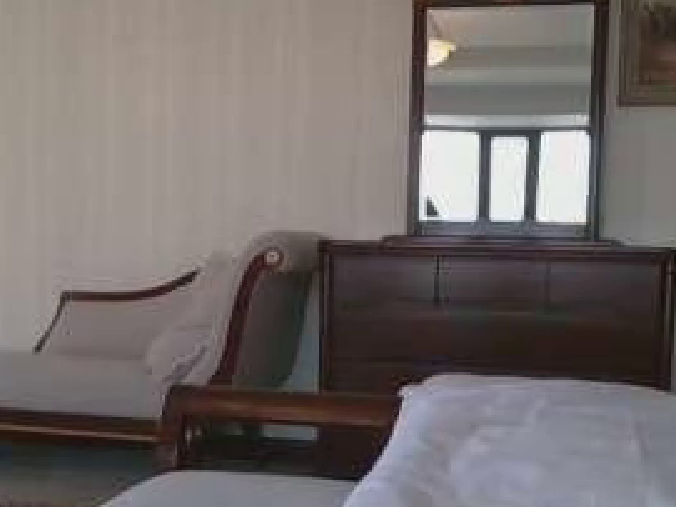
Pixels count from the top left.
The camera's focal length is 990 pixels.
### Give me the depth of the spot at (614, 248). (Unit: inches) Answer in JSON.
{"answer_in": 122.3}

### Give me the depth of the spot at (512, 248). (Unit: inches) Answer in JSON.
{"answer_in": 124.9}

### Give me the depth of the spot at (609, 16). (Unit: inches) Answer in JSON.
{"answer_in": 139.8}

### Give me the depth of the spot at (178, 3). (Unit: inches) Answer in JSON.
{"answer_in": 154.4}

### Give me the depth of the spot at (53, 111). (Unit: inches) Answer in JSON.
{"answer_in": 158.7}

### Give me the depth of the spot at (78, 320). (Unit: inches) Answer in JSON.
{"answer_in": 153.2}

